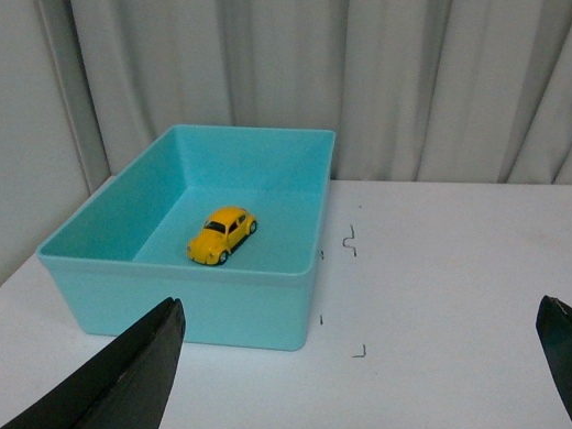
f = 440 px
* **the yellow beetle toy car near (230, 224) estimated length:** 8.2 cm
